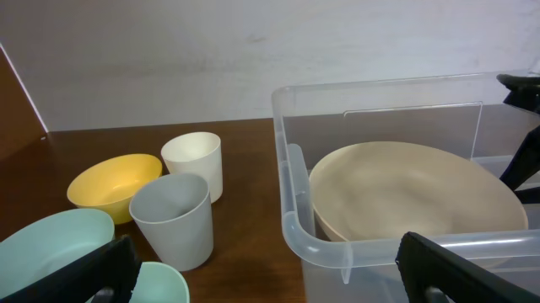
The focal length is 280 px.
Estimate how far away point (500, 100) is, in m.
0.370
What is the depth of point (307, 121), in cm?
38.7
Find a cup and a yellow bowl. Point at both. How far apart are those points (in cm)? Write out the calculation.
Cup: at (170, 205), depth ≈ 29.9 cm
Yellow bowl: at (102, 189), depth ≈ 39.7 cm
Difference across the image ≈ 13.6 cm
Depth difference = 39.7 - 29.9 = 9.8 cm
Distance = √(difference across the image² + depth difference²) = √(13.6² + 9.8²) = 16.8 cm
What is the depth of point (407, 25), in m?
0.534
